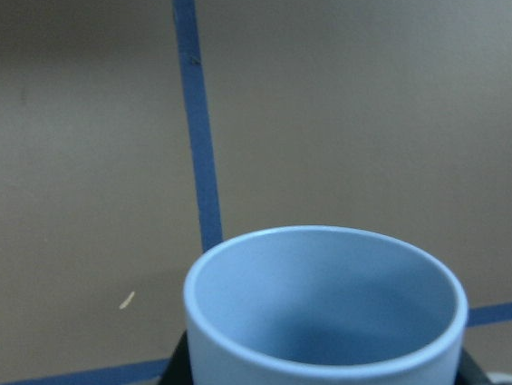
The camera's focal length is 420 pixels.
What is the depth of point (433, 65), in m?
0.22
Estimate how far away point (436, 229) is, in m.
0.22
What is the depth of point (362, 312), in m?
0.15
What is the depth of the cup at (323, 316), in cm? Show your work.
True span ~ 9.1 cm
Edge pixels: (187, 316), (466, 316)
Span in the image = 466 - 187 = 279 px
Distance from the camera = focal length * true span / span in the image = 420 * 9.1 / 279 = 13.7 cm
